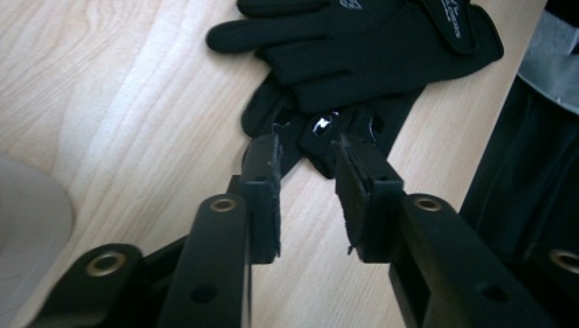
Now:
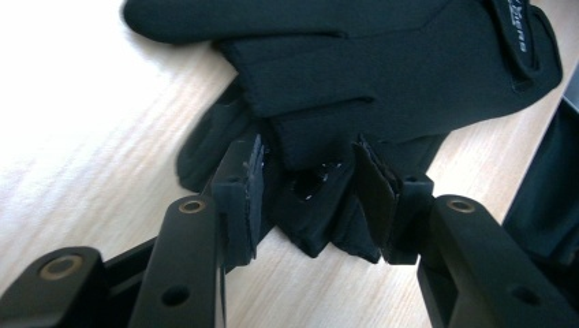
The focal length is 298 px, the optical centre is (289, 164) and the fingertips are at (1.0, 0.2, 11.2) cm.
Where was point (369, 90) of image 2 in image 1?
[348, 66]
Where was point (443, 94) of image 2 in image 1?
[399, 67]
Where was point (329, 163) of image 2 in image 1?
[331, 111]
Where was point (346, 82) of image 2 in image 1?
[333, 63]
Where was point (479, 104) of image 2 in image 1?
[428, 72]
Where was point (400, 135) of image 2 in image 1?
[373, 92]
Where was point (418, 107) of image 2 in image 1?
[382, 75]
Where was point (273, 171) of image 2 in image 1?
[297, 120]
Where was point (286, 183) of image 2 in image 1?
[306, 124]
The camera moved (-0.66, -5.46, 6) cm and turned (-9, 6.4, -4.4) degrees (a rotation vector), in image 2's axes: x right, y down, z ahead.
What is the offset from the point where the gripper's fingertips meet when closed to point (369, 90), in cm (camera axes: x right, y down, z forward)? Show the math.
In image 1: (348, 66)
Lens distortion: small
With the camera's turn undone = (348, 66) rotated by (9, -6.4, 4.4) degrees = (326, 17)
Parallax in y = 17 - 90 = -73 px
Pixels from centre = 17 - 164 = -147 px
Depth = (focal length * move down - pixels from centre * move ahead) / parallax = (298 * (-5.46) - (-147) * 6) / (-73) = (-1627.08 - (-882)) / (-73) = -745.08 / (-73) = 10.2 cm
Right of the camera = (x - centre x) * depth / focal length = (369 - 289) * 10.2 / 298 = 2.7 cm
Down from the camera = (y - centre y) * depth / focal length = (90 - 164) * 10.2 / 298 = -2.5 cm
From the fingertips = (right, down, depth) - fingertips = (2.7, -2.5, 10.2) - (1.0, 0.2, 11.2) = (1.7, -2.7, -1.0) cm
Is that point where the fingertips would close? no
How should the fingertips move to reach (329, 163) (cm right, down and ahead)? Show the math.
In image 1: (331, 111)
Lens distortion: small
With the camera's turn undone = (331, 111) rotated by (9, -6.4, 4.4) degrees = (304, 64)
Parallax in y = 64 - 163 = -99 px
Pixels from centre = 64 - 164 = -100 px
Depth = (focal length * move down - pixels from centre * move ahead) / parallax = (298 * (-5.46) - (-100) * 6) / (-99) = (-1627.08 - (-600)) / (-99) = -1027.08 / (-99) = 10.4 cm
Right of the camera = (x - centre x) * depth / focal length = (329 - 289) * 10.4 / 298 = 1.4 cm
Down from the camera = (y - centre y) * depth / focal length = (163 - 164) * 10.4 / 298 = 0.0 cm
From the fingertips = (right, down, depth) - fingertips = (1.4, 0.0, 10.4) - (1.0, 0.2, 11.2) = (0.4, -0.2, -0.8) cm
Is that point where the fingertips would close? yes
